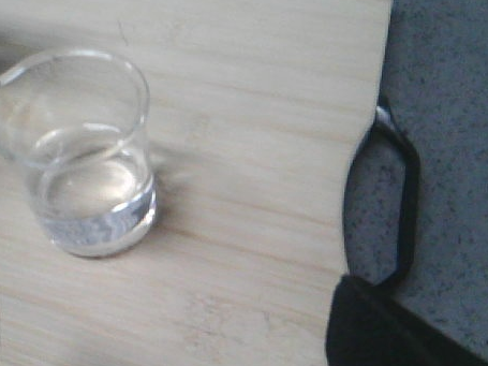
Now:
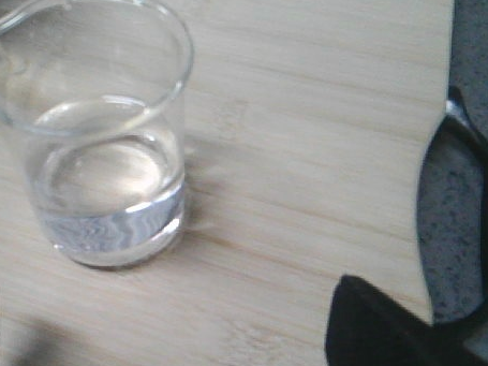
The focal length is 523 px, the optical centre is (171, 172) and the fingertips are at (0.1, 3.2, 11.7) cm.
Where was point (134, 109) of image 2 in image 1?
[110, 134]
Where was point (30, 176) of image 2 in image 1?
[30, 189]
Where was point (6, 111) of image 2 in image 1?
[13, 146]
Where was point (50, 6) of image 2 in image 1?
[40, 63]
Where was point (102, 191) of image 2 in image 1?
[88, 197]
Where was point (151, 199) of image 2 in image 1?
[128, 201]
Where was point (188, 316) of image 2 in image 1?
[159, 291]
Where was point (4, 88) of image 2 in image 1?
[6, 125]
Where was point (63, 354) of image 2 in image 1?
[61, 323]
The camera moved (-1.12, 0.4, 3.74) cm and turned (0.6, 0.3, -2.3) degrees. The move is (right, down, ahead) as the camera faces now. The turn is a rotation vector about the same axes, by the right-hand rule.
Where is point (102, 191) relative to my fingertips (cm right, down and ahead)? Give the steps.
Match in image 1: (88, 197)
Lens distortion: small
Corrected for the turn = (88, 197) rotated by (-0.6, -0.3, 2.3) degrees = (84, 199)
Parallax in x = 84 - 102 = -18 px
Pixels from centre = 84 - 171 = -87 px
Depth = (focal length * move right - pixels from centre * move ahead) / parallax = (523 * (-1.12) - (-87) * 3.74) / (-18) = (-585.76 - (-325.38)) / (-18) = -260.38 / (-18) = 14.5 cm
Right of the camera = (x - centre x) * depth / focal length = (102 - 171) * 14.5 / 523 = -1.9 cm
Down from the camera = (y - centre y) * depth / focal length = (191 - 172) * 14.5 / 523 = 0.5 cm
From the fingertips = (right, down, depth) - fingertips = (-1.9, 0.5, 14.5) - (0.1, 3.2, 11.7) = (-2.0, -2.7, 2.8) cm
Would closing now pinch that exact spot? no
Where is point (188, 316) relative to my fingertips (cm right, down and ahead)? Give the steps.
Match in image 1: (159, 291)
Lens distortion: small
Corrected for the turn = (159, 291) rotated by (-0.6, -0.3, 2.3) degrees = (151, 296)
Parallax in x = 151 - 188 = -37 px
Pixels from centre = 151 - 171 = -20 px
Depth = (focal length * move right - pixels from centre * move ahead) / parallax = (523 * (-1.12) - (-20) * 3.74) / (-37) = (-585.76 - (-74.8)) / (-37) = -510.96 / (-37) = 13.8 cm
Right of the camera = (x - centre x) * depth / focal length = (188 - 171) * 13.8 / 523 = 0.4 cm
Down from the camera = (y - centre y) * depth / focal length = (316 - 172) * 13.8 / 523 = 3.8 cm
From the fingertips = (right, down, depth) - fingertips = (0.4, 3.8, 13.8) - (0.1, 3.2, 11.7) = (0.3, 0.6, 2.1) cm
Would closing now pinch that exact spot? no
